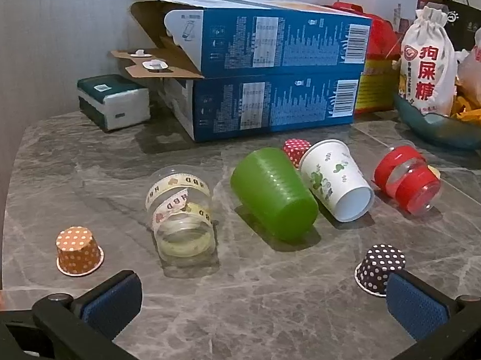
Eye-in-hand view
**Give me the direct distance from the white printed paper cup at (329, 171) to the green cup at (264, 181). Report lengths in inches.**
3.1 inches

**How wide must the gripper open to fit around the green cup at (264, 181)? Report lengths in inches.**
2.4 inches

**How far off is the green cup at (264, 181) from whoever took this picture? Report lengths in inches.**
14.9 inches

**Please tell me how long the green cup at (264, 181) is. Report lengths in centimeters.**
10.0 centimeters

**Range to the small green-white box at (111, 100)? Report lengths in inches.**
22.2 inches

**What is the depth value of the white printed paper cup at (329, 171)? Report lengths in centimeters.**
40.9 centimeters

